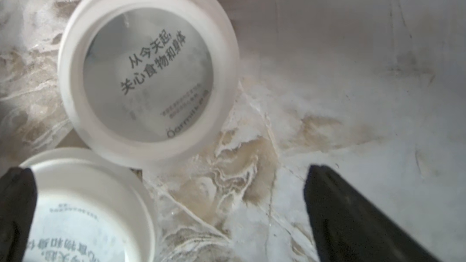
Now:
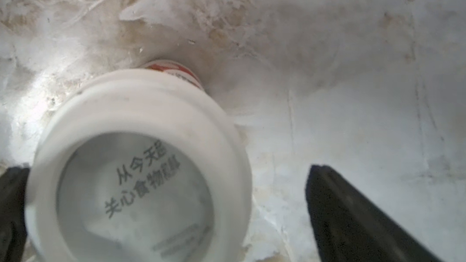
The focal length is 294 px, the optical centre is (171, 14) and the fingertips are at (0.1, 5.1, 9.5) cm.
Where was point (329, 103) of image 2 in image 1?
[311, 0]
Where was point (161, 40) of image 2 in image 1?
out of view
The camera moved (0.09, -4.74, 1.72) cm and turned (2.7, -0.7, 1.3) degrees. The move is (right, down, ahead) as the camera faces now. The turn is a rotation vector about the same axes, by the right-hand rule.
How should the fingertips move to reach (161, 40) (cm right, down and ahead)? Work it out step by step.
Same point in image 1: out of view, so can't triangulate
Depth by eye ~ 16.1 cm
Right of the camera = (x - centre x) * depth / focal length = (161 - 171) * 16.1 / 294 = -0.5 cm
Down from the camera = (y - centre y) * depth / focal length = (40 - 14) * 16.1 / 294 = 1.4 cm
From the fingertips = (right, down, depth) - fingertips = (-0.5, 1.4, 16.1) - (0.1, 5.1, 9.5) = (-0.6, -3.7, 6.6) cm
Is that point where the fingertips would close? no
